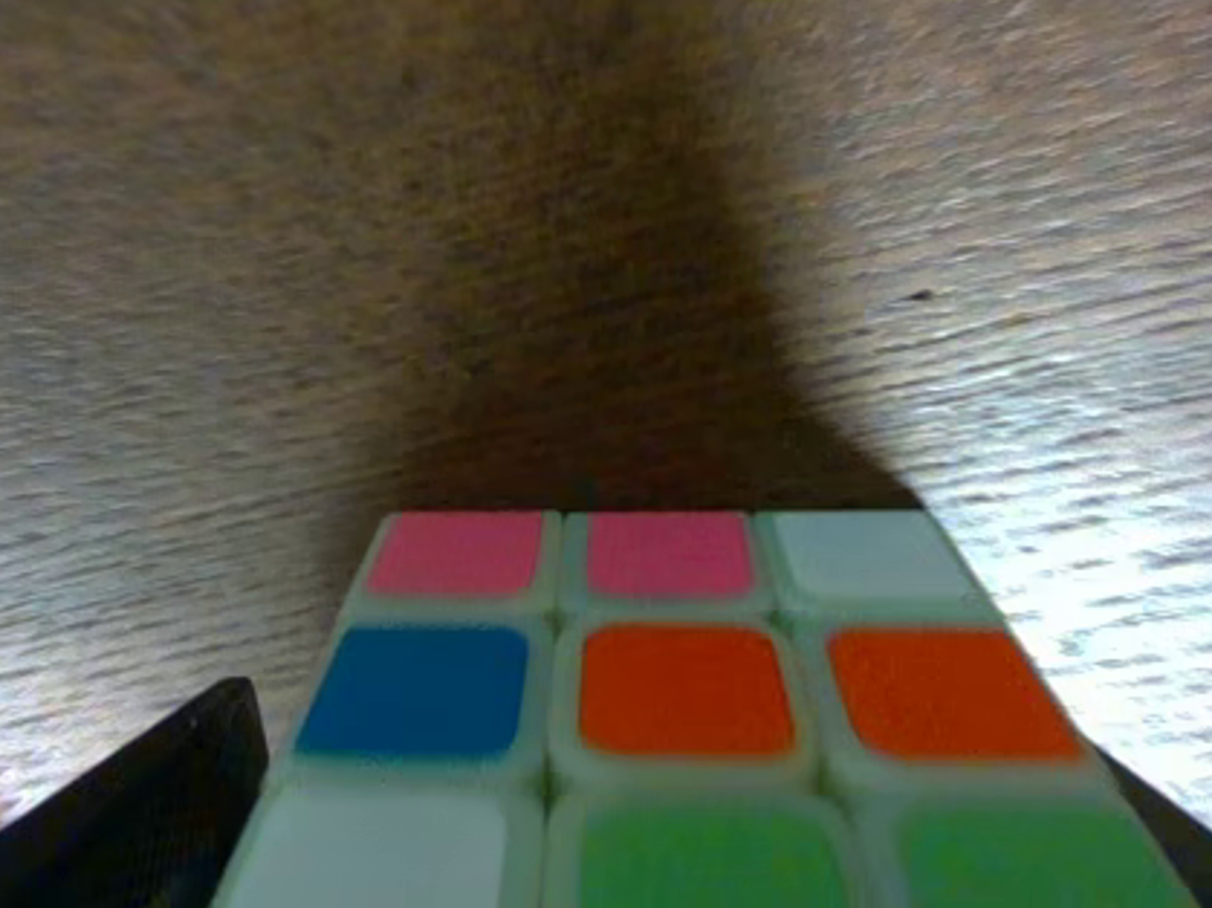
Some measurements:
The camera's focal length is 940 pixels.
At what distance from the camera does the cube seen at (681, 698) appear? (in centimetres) 6.9 cm
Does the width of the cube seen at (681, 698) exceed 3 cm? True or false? false
